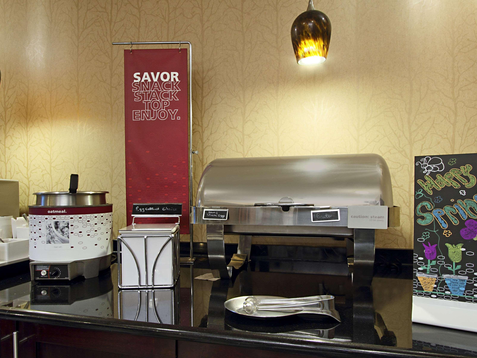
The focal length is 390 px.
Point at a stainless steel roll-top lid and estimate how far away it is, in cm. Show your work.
Position in the image: (297, 181)
Endpoints: (200, 183), (390, 179)
Size in pixels = √((390 − 200)² + (183 − 179)²) = 190 px
Actual size ≈ 55.4 cm
Distance = focal length × actual size ÷ size in pixels = 390 × 55.4 ÷ 190 = 113.7 cm
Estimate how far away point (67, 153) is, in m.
1.693
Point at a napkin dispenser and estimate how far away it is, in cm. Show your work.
Position in the image: (148, 256)
Endpoints: (130, 288), (165, 224)
Size in pixels = √((165 − 130)² + (288 − 224)²) = 73 px
Actual size ≈ 20.4 cm
Distance = focal length × actual size ÷ size in pixels = 390 × 20.4 ÷ 73 = 109.0 cm
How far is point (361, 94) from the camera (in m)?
1.433
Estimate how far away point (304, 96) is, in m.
1.482
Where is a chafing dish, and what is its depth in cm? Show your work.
Position in the image: (290, 200)
Endpoints: (194, 207), (390, 195)
Size in pixels = √((390 − 194)² + (207 − 195)²) = 196 px
Actual size ≈ 56.8 cm
Distance = focal length × actual size ÷ size in pixels = 390 × 56.8 ÷ 196 = 113.0 cm
